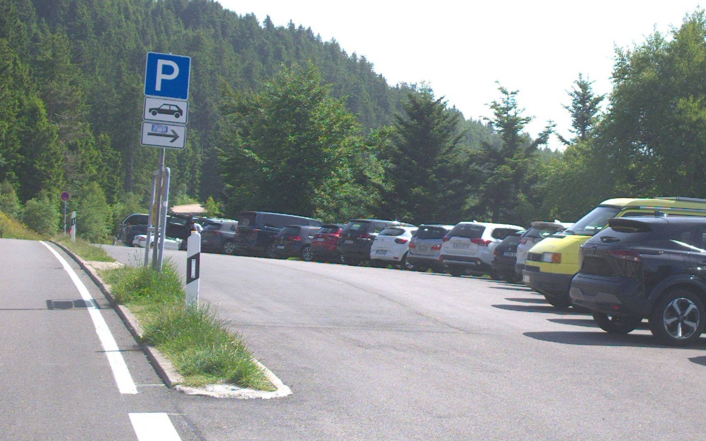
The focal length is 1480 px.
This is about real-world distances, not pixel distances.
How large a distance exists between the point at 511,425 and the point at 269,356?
4.34 m

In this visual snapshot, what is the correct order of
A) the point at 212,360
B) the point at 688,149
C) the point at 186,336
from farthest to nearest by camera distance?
the point at 688,149
the point at 186,336
the point at 212,360

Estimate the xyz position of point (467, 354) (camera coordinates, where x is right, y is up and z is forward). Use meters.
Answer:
(1.22, -1.42, 15.78)

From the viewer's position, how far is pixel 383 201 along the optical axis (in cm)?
6843

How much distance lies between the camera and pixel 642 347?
58.3 feet

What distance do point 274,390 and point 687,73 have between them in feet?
119

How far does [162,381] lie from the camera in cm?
1185

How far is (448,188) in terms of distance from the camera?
6370 centimetres

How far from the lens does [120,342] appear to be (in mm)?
14975

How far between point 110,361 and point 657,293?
7517 millimetres

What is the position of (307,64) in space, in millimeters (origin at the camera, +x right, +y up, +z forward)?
(-2257, 7604, 72386)

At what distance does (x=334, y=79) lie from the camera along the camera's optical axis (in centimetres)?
7178

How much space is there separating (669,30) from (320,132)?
27591 millimetres

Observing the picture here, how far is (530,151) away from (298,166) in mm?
11635

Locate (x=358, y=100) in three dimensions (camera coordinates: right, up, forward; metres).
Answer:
(0.28, 5.96, 73.78)

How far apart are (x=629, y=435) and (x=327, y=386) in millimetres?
2819

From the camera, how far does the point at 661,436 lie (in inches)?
415

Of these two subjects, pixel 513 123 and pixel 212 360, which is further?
pixel 513 123

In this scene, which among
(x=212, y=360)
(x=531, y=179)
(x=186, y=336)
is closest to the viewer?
(x=212, y=360)

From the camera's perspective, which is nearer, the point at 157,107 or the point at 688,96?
the point at 157,107

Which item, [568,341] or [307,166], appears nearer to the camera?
[568,341]

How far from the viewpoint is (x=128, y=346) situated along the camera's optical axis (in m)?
14.6

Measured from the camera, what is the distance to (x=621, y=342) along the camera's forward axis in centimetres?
1835
